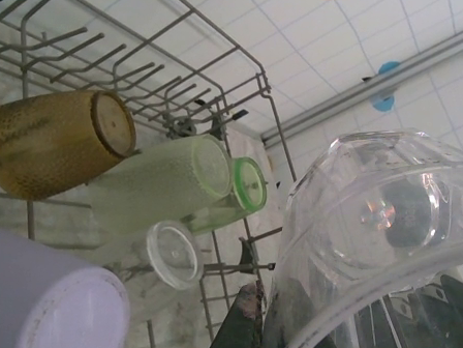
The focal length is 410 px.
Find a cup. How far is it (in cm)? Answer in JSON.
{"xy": [51, 143], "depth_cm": 25.9}
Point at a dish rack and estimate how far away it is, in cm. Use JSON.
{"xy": [0, 40], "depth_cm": 39.4}
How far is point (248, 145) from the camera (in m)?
0.829
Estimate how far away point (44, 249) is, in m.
0.204
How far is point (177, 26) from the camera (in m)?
0.558
